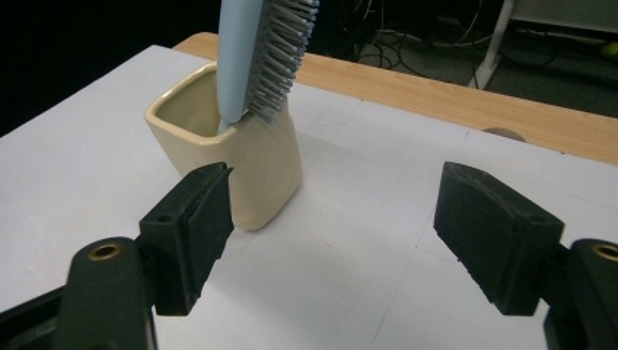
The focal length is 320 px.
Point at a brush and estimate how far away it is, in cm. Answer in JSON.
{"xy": [264, 25], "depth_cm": 14.1}
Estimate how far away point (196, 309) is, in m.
0.232
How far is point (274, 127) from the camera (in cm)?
21.8
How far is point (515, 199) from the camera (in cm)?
7.6
